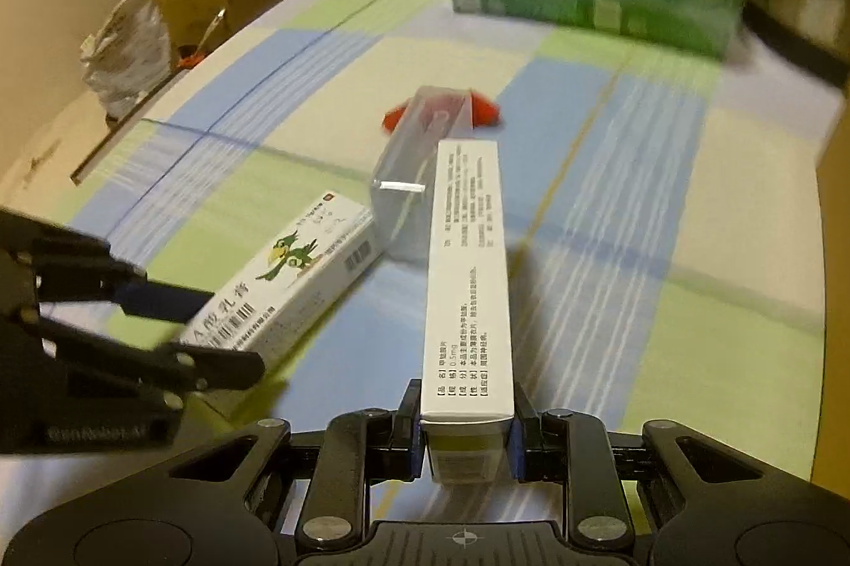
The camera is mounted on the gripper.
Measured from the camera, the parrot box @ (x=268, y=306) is 19.7 centimetres away.
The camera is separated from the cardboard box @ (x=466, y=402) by 10.5 centimetres.
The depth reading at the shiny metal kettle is 28.8 centimetres.
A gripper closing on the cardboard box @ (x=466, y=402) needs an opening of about 2.1 centimetres.
